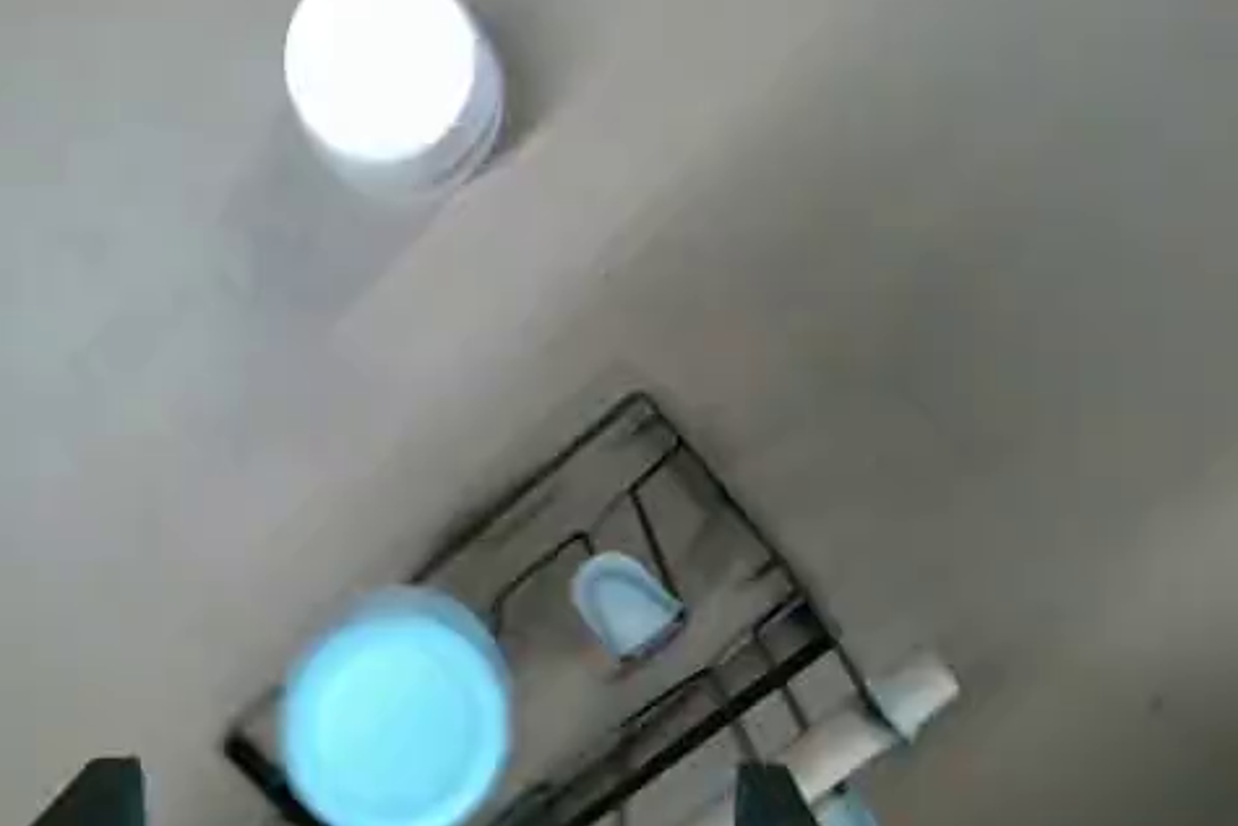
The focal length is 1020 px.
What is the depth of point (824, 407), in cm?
40.1
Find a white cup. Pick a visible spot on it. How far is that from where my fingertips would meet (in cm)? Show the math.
Where the fingertips would meet: at (446, 777), depth ~ 15.6 cm
White cup: at (392, 63), depth ~ 29.4 cm
Forward = object depth - fingertip depth = 29.4 - 15.6 = 13.8 cm
Right of the fingertips ~ -2.3 cm
Down from the fingertips ~ -16.3 cm
Total distance = sqrt(forward**2 + right**2 + down**2) = sqrt(13.8**2 + (-2.3)**2 + (-16.3)**2) = 21.5 cm
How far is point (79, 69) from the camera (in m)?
0.37
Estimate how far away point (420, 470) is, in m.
0.40
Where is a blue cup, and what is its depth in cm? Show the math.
Position in the image: (402, 717)
Edges: (325, 634), (475, 811)
Span in the image = sqrt((475 - 325)**2 + (811 - 634)**2) = 232 px
Physical span ~ 5.7 cm
Distance = focal length * physical span / span in the image = 1020 * 5.7 / 232 = 25.1 cm
